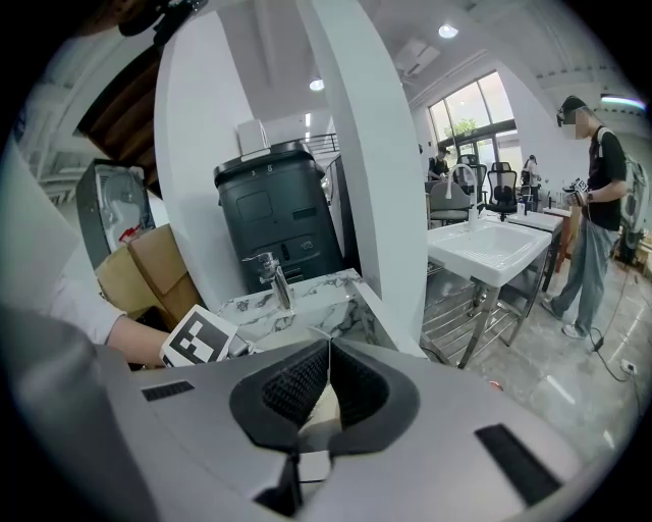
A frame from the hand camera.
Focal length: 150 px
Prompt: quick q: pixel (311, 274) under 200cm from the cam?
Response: yes

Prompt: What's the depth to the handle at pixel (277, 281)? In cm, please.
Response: approx. 40.5cm

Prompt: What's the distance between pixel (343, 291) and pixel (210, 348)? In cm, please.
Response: approx. 38.1cm

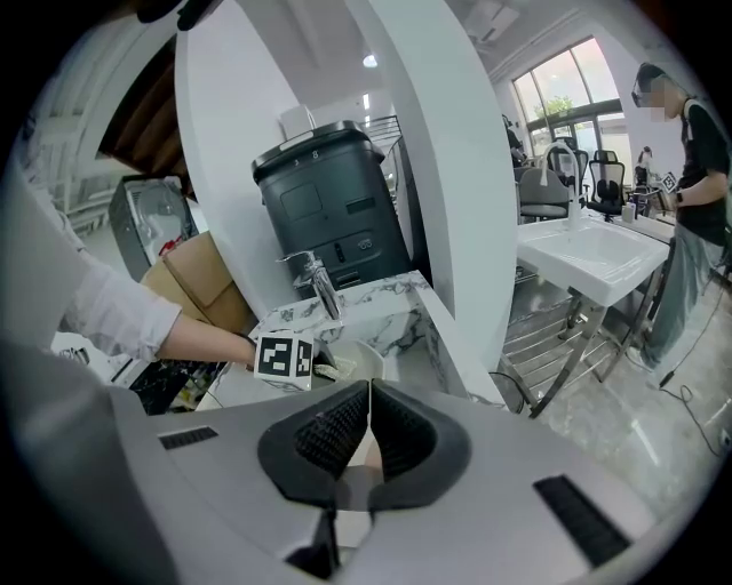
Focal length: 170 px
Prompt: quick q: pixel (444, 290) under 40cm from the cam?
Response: no

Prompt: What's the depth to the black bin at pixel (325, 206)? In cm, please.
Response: approx. 65.3cm

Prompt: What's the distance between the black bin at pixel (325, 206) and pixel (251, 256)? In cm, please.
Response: approx. 45.1cm

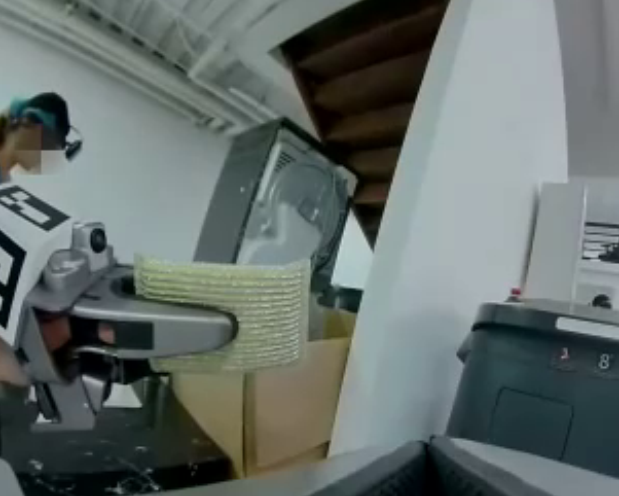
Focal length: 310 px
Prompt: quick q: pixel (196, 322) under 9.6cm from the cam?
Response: no

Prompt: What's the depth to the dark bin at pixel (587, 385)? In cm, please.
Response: approx. 39.1cm

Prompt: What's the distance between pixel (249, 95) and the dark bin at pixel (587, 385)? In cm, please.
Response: approx. 307.1cm

